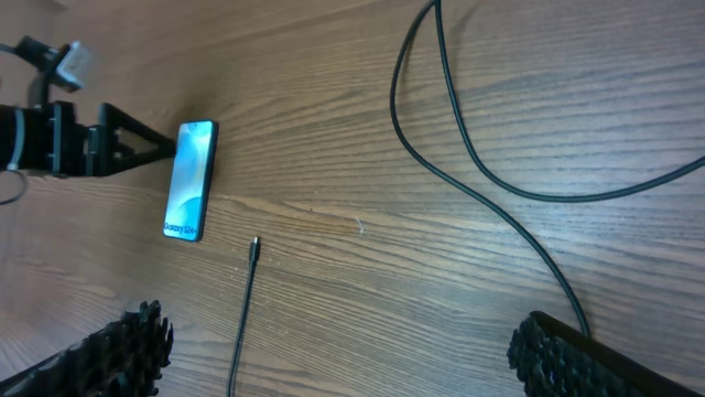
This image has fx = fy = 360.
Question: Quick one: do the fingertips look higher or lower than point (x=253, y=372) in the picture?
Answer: higher

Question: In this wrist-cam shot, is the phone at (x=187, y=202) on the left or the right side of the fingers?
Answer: left

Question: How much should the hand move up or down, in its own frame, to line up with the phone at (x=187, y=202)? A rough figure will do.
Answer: down: 13 centimetres

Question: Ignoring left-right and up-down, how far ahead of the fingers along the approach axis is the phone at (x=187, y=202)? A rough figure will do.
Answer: 34 centimetres

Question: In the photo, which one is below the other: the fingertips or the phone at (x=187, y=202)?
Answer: the fingertips

